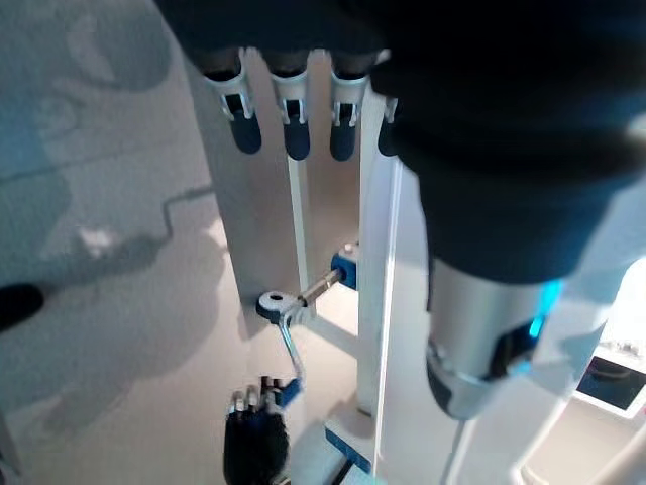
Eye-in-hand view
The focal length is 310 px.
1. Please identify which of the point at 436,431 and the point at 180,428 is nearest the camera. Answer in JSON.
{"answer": "point at 436,431"}
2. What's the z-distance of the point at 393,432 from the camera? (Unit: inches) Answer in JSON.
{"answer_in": 20.5}
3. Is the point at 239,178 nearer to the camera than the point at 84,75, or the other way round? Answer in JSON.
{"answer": "point at 84,75"}
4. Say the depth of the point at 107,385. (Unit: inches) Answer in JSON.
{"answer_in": 26.9}
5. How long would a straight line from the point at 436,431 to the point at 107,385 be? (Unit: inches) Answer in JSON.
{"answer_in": 26.5}
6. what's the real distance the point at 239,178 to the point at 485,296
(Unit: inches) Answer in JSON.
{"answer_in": 30.3}
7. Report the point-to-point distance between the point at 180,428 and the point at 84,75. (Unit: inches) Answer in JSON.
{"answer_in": 34.4}
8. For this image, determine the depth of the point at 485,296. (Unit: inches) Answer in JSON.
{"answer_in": 3.3}
